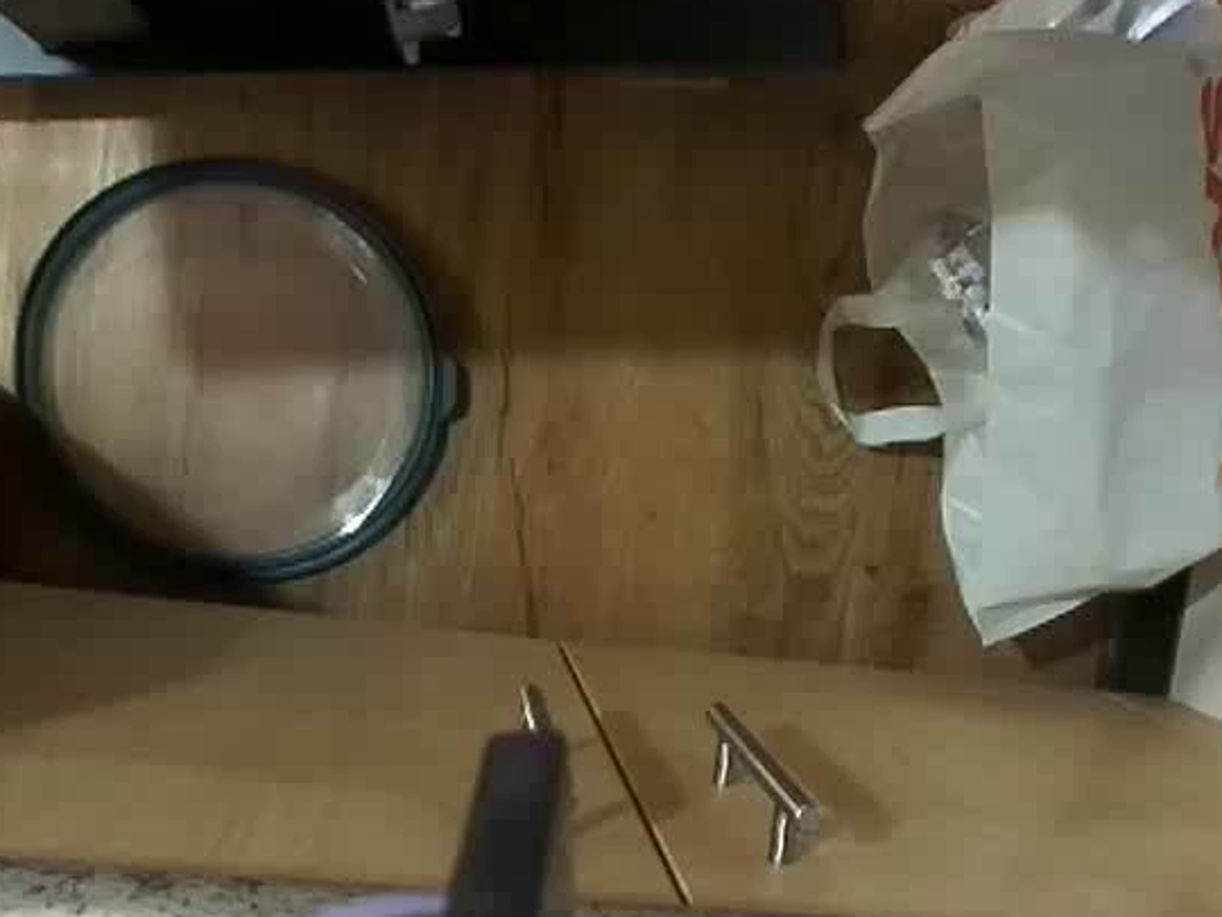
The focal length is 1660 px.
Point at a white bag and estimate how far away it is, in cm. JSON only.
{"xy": [1066, 125], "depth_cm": 104.9}
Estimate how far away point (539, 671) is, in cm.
109.4
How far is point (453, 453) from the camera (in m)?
1.289
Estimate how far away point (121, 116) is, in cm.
122.2
